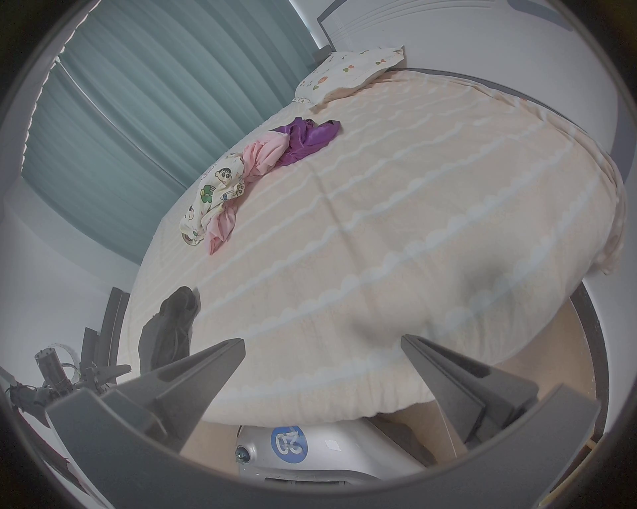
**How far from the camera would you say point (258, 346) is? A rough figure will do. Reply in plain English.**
Roughly 8 inches.

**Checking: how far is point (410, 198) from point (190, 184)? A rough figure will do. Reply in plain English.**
They're about 76 inches apart.

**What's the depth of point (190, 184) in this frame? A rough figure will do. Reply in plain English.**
Roughly 55 inches.

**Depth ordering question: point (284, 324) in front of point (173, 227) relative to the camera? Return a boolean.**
true

